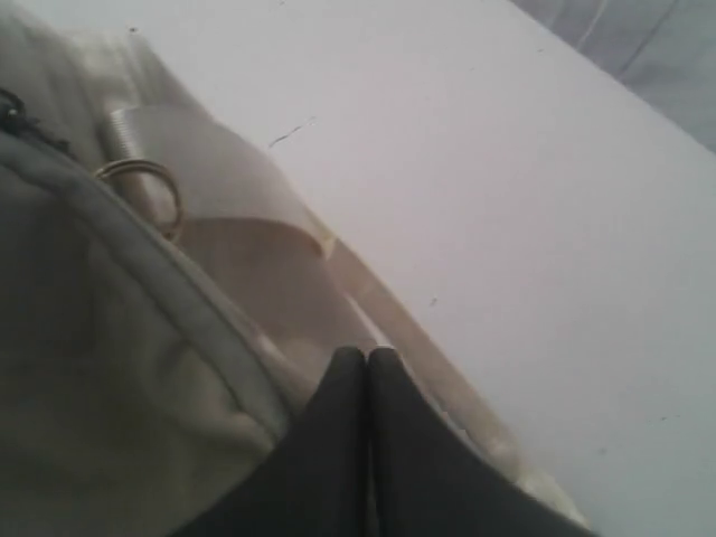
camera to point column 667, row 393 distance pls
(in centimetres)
32.3
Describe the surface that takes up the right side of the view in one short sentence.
It is a plain, pale surface with a few small dark marks.
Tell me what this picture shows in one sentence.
A dark gripper points toward a pale surface, with greyish-green fabric, a small ring and a strip of translucent material on the left.
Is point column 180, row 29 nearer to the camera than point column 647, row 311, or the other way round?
point column 647, row 311
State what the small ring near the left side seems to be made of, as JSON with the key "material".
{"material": "metal"}
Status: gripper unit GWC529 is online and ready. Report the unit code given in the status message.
GWC529
